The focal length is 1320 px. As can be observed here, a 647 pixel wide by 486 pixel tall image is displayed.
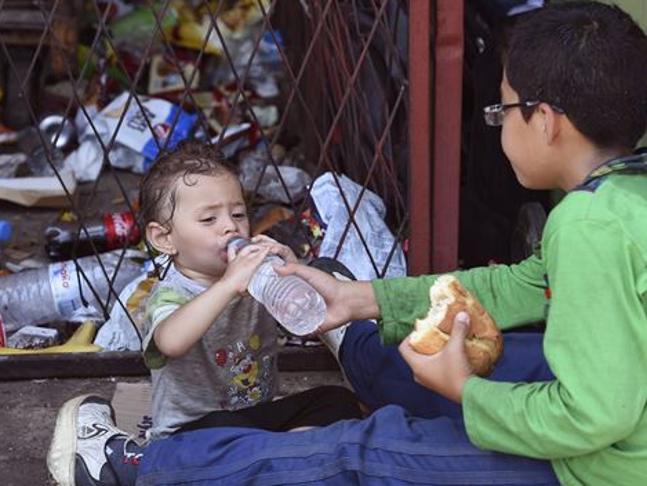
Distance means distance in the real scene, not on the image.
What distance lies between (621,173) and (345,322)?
820mm

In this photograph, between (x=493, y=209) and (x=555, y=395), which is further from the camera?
(x=493, y=209)

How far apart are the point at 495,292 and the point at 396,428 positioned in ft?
1.51

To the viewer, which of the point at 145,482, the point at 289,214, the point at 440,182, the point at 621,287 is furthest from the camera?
the point at 289,214

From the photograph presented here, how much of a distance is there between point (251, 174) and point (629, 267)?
2.96 metres

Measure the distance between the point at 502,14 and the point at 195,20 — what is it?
6.36 feet

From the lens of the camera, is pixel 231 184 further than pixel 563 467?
Yes

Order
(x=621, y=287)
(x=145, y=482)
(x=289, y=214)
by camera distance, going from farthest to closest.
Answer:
(x=289, y=214) → (x=145, y=482) → (x=621, y=287)

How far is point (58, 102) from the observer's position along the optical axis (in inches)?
241

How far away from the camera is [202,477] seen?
9.07ft

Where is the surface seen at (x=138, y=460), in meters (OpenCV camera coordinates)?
(-0.40, 0.47, 2.88)

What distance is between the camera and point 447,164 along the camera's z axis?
3584mm

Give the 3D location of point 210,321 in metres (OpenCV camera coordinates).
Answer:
(-0.24, 0.16, 2.79)

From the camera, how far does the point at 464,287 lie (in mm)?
2763

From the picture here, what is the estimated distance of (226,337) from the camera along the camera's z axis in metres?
3.07

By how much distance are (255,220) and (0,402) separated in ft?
4.08

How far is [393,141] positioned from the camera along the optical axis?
13.9 ft

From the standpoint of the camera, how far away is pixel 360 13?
4.28 metres

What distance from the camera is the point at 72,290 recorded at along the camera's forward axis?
4.16 metres

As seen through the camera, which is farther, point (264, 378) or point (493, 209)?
point (493, 209)

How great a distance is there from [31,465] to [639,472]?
1.60 m

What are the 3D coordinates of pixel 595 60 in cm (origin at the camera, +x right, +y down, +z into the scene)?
(49, -33, 235)

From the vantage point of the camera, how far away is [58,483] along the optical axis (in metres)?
2.88
